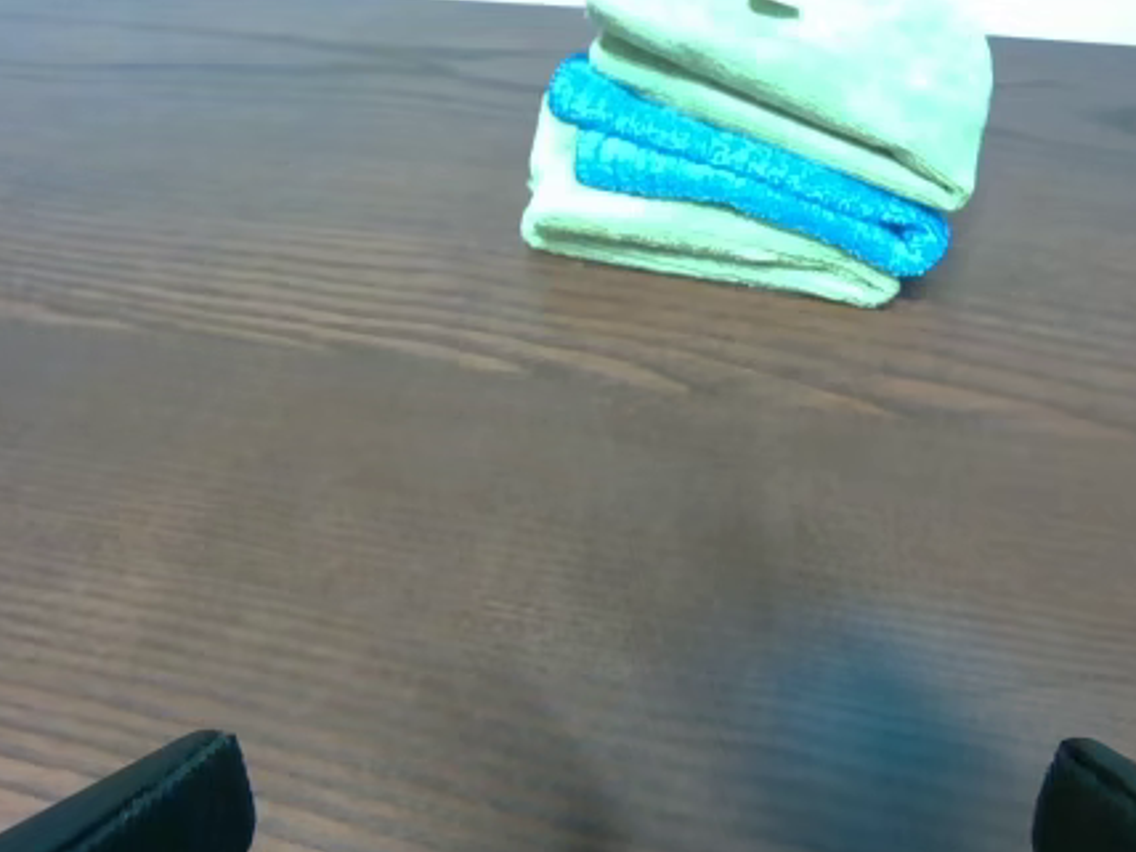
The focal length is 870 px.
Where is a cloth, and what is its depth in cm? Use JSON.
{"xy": [850, 75], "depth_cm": 30.4}
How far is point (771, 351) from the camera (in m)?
0.331
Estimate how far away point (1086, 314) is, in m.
0.347
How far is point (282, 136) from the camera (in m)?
0.445
